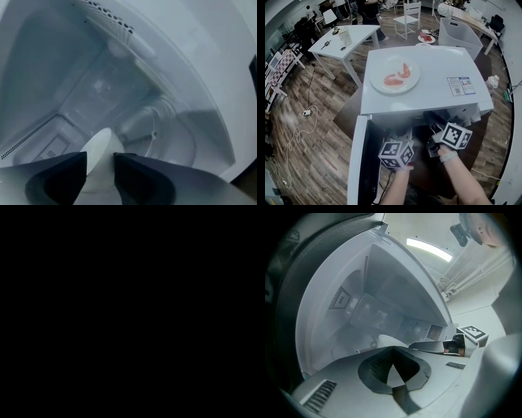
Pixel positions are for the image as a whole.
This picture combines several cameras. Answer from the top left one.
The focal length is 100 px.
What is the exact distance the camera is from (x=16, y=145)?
0.426ft

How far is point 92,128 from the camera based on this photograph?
1.159 feet

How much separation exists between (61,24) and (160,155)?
0.173 m

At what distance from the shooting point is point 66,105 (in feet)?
1.037

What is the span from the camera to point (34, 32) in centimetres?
4.7

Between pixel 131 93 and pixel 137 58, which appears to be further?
pixel 131 93

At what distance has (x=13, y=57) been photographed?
1.67 inches

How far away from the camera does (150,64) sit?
0.260 feet

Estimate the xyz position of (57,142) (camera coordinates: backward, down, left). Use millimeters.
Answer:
(-257, 126, 210)

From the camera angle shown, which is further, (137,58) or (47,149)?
(47,149)

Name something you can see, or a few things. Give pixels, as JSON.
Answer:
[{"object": "white bowl", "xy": [99, 146]}]

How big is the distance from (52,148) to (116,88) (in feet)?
0.865

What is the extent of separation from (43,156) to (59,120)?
134mm

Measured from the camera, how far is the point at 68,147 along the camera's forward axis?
0.913 feet

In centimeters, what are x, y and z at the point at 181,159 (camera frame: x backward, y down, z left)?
(-9.7, 5.6, -5.5)

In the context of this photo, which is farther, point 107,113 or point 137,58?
point 107,113

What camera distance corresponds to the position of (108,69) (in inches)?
11.27

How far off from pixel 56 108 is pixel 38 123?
87 millimetres
